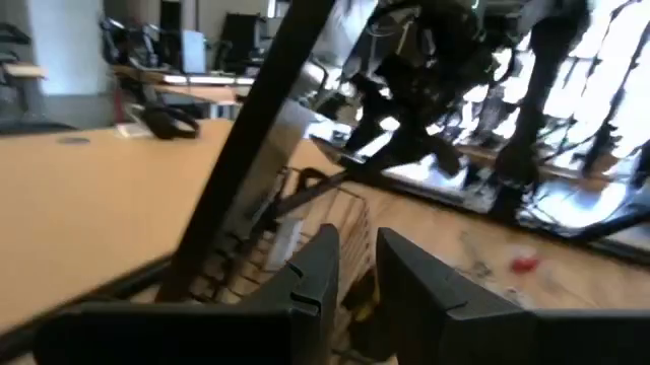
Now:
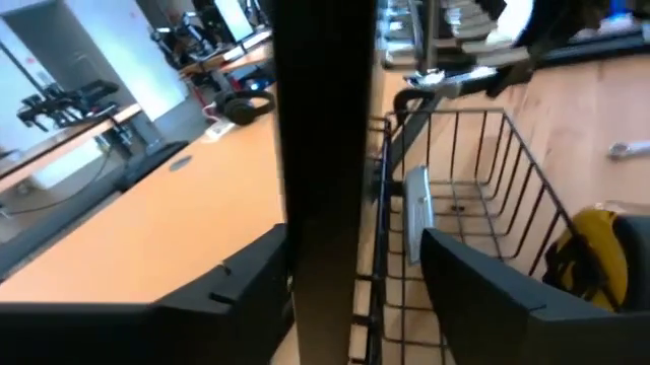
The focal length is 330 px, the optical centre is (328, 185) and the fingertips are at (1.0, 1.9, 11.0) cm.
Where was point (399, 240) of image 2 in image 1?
[259, 257]
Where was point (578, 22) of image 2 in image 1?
[413, 158]
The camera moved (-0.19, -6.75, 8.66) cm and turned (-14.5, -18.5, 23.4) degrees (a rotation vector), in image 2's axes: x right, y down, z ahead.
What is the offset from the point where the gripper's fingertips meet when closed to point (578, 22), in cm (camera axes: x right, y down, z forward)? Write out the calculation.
Match in image 1: (413, 158)
Lens distortion: small
Corrected for the turn = (413, 158) rotated by (14.5, 18.5, -23.4) degrees = (508, -4)
Parallax in x = 508 - 578 = -70 px
Pixels from centre = 508 - 328 = 180 px
Depth = (focal length · move right - pixels from centre · move ahead) / parallax = (330 · (-0.19) - 180 · 8.66) / (-70) = (-62.7 - 1558.8) / (-70) = -1621.5 / (-70) = 23.2 cm
Right of the camera ≈ 17.9 cm
Down from the camera ≈ -11.7 cm
From the fingertips = (right, down, depth) - fingertips = (17.9, -11.7, 23.2) - (1.0, 1.9, 11.0) = (16.9, -13.6, 12.2) cm
Would closing now pinch that exact spot? no
